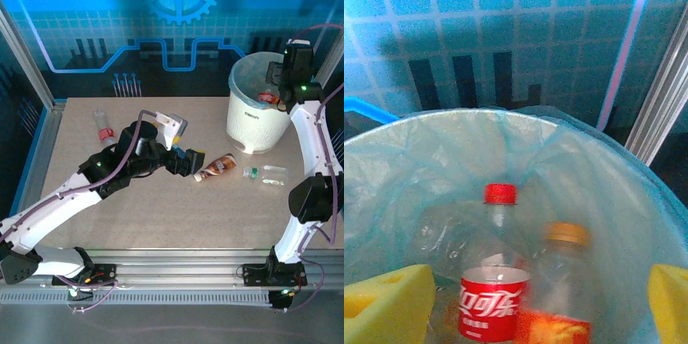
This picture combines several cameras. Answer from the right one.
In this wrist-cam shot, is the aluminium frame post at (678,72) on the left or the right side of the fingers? The answer is right.
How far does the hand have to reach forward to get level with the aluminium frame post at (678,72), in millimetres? About 303 millimetres along the axis.
